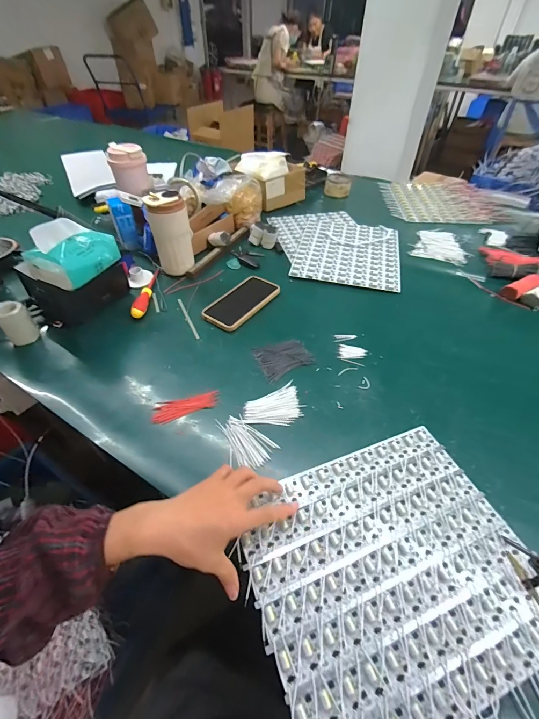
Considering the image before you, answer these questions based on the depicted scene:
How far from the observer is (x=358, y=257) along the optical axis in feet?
2.569

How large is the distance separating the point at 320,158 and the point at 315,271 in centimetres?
188.3

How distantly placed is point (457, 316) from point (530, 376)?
16.4 centimetres

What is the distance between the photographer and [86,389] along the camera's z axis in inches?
20.35

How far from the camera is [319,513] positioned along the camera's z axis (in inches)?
15.02

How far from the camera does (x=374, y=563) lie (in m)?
0.344

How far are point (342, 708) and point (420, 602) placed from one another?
0.372 feet

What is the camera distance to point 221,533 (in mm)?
339

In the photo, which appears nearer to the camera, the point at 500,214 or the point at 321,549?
the point at 321,549

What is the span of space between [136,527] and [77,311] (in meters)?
0.442

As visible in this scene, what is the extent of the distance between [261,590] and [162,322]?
18.73 inches

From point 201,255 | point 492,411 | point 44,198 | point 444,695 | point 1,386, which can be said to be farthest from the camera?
point 44,198

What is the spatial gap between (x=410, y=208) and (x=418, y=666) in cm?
105.2

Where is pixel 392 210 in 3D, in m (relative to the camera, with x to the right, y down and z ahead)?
(0.369, -0.446, 0.977)

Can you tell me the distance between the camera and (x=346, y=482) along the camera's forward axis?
0.409 meters

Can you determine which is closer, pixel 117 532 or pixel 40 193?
pixel 117 532

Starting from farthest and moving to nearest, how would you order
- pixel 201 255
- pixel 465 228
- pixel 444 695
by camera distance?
pixel 465 228 → pixel 201 255 → pixel 444 695

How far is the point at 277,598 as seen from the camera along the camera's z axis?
32.6 centimetres

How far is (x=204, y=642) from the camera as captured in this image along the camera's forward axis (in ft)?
1.300

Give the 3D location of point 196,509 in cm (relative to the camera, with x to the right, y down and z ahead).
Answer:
(-7.5, 15.5, 33.6)

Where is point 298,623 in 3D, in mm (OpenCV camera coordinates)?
(28, 253, 312)

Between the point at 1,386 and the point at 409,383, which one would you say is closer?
the point at 409,383

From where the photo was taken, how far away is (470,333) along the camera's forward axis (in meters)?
0.609
